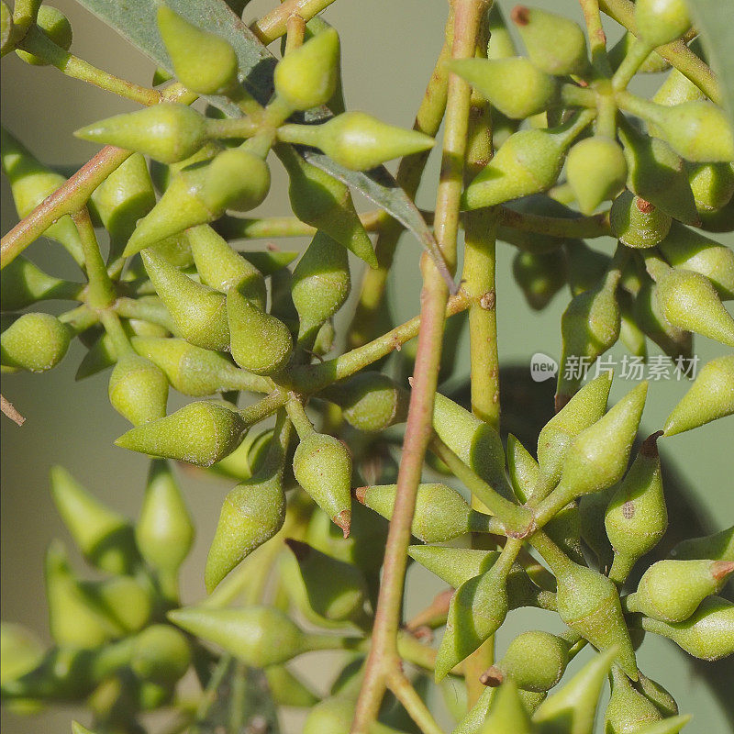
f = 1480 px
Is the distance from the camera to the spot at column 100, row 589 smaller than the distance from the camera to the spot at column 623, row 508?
no
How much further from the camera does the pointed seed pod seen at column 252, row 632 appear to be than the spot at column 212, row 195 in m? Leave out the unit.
0.024
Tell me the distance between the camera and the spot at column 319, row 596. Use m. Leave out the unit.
0.146
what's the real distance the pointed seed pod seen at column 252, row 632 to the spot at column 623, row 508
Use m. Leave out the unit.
0.037
